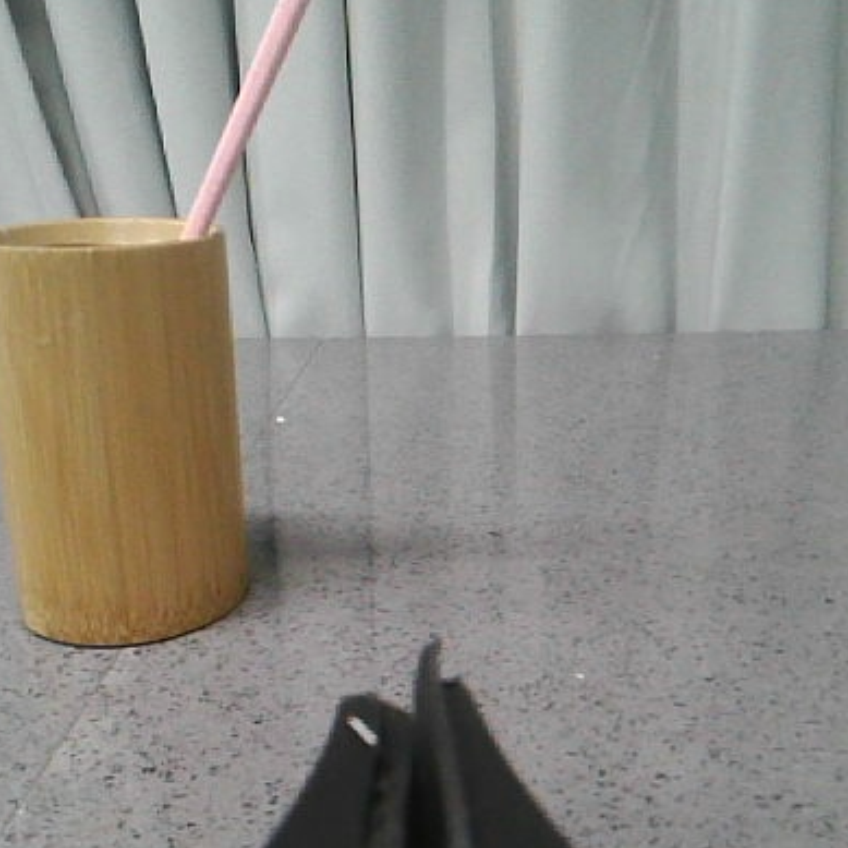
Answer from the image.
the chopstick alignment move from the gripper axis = Left 4.5 centimetres, up 6.3 centimetres
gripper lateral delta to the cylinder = Left 8.8 centimetres
